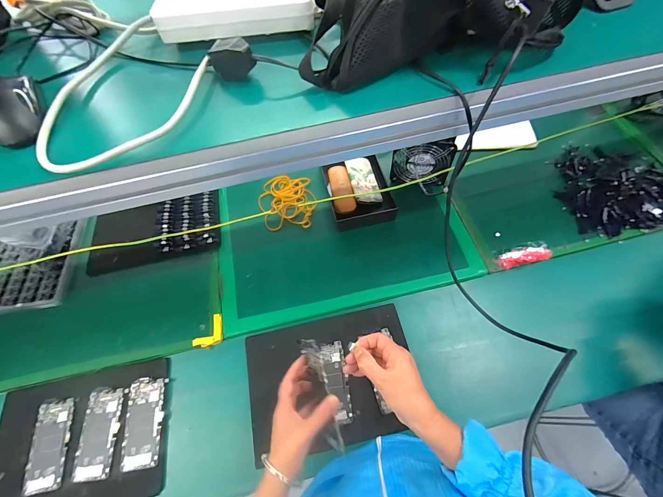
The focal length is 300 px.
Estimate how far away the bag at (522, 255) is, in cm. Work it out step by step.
Edges: (494, 261), (549, 248)
True span ≈ 13.8 cm
Span in the image = √((549 - 494)² + (261 - 248)²) = 57 px
Distance from the camera = focal length · true span / span in the image = 300 · 13.8 / 57 = 72.6 cm
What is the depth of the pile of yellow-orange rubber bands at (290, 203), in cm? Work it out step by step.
Edges: (258, 204), (316, 204)
True span ≈ 16.2 cm
Span in the image = 316 - 258 = 58 px
Distance from the camera = focal length · true span / span in the image = 300 · 16.2 / 58 = 83.8 cm
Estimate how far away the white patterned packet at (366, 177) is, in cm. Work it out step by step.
Edges: (356, 158), (370, 202)
True span ≈ 12.9 cm
Span in the image = √((370 - 356)² + (202 - 158)²) = 46 px
Distance from the camera = focal length · true span / span in the image = 300 · 12.9 / 46 = 84.1 cm
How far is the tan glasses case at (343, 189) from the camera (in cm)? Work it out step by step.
Edges: (334, 165), (347, 213)
True span ≈ 13.8 cm
Span in the image = √((347 - 334)² + (213 - 165)²) = 50 px
Distance from the camera = focal length · true span / span in the image = 300 · 13.8 / 50 = 82.8 cm
